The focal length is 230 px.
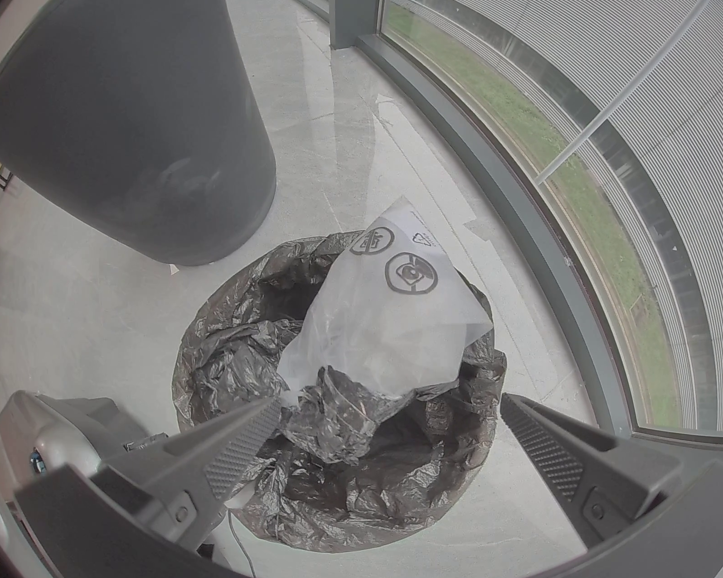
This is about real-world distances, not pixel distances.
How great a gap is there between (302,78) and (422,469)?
88.1 centimetres

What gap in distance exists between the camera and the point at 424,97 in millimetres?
466

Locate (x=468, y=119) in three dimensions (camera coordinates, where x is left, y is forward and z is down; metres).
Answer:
(-0.247, 0.448, -0.406)

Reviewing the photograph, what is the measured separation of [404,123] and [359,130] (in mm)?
114

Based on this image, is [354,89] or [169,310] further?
[354,89]

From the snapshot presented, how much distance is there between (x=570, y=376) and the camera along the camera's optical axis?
363 millimetres

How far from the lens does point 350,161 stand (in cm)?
46.6

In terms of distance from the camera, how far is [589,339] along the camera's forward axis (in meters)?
0.335

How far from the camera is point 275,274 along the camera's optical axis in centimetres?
16.2

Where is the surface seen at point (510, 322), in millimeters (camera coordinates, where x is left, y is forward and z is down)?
(-280, 392, 66)

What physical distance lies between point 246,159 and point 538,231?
1.737 feet

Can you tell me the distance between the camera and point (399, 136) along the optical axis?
0.485 meters

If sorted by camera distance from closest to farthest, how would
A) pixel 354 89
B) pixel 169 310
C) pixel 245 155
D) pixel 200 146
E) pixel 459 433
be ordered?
pixel 459 433, pixel 200 146, pixel 245 155, pixel 169 310, pixel 354 89

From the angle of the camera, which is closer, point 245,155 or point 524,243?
point 245,155

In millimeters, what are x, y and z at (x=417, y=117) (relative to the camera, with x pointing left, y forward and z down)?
(-133, 500, -434)

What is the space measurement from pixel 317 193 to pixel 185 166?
0.265 m

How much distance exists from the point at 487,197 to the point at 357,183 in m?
0.281

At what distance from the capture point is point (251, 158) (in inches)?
12.02

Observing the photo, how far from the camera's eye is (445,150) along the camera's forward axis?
0.476 m

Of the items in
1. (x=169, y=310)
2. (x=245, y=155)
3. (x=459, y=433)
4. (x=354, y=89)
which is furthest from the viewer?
(x=354, y=89)

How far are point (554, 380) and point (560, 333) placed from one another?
0.098 m

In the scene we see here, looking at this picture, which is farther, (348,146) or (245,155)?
(348,146)

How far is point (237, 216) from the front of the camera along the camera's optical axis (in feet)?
1.121
